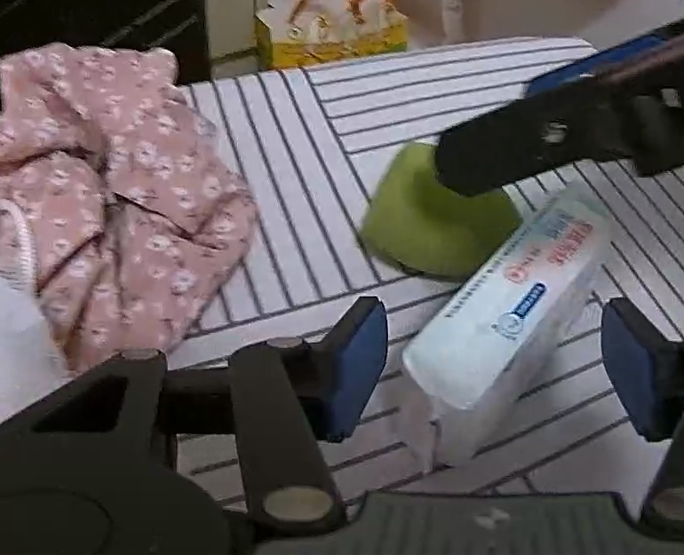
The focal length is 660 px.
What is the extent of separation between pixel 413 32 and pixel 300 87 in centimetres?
90.6

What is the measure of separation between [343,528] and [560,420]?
0.14 metres

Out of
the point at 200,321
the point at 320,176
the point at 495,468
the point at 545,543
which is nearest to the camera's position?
the point at 545,543

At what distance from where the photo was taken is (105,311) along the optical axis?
0.19 m

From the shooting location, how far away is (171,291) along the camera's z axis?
19.7 centimetres

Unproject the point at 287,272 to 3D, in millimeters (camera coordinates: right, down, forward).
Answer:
(-18, -2, 220)

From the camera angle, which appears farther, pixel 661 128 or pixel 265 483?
pixel 661 128

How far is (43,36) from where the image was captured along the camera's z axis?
687 mm

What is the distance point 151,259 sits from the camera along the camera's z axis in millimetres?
196

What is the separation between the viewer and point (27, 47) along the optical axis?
685 mm

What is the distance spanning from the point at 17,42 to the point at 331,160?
60.8 cm

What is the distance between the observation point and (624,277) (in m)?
0.22

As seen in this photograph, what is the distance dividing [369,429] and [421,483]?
2.1cm

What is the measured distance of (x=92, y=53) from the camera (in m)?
0.21

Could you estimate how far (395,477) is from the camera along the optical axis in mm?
179

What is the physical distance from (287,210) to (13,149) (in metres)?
0.10

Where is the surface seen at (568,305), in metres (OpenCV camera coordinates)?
(0.064, 0.009, 0.182)

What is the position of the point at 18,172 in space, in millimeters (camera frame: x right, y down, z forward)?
(-103, -28, 190)

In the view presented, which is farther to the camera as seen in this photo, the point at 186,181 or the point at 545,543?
the point at 186,181

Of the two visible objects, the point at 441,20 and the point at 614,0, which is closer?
the point at 614,0

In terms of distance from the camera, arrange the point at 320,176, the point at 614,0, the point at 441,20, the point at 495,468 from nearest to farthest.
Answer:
the point at 495,468 < the point at 320,176 < the point at 614,0 < the point at 441,20

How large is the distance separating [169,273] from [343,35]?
3.044 feet

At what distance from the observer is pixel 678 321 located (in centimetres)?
21.0
